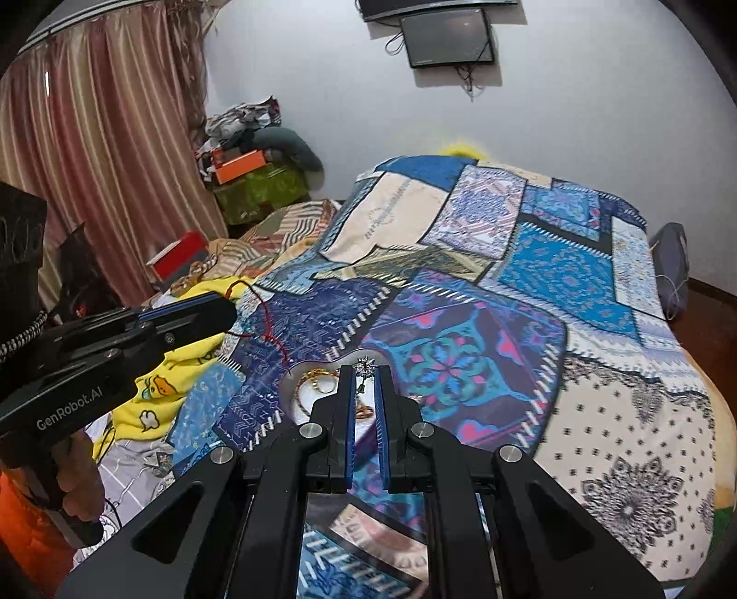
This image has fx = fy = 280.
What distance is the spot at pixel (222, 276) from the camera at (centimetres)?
Approximately 81.9 cm.
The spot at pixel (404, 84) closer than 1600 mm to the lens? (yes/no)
Yes.
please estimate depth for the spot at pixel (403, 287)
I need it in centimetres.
Approximately 34.1 cm.
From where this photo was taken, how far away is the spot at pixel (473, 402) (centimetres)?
Approximately 21.6 cm.
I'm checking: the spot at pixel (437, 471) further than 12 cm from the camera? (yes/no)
No.
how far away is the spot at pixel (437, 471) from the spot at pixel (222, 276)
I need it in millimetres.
Approximately 890 mm.
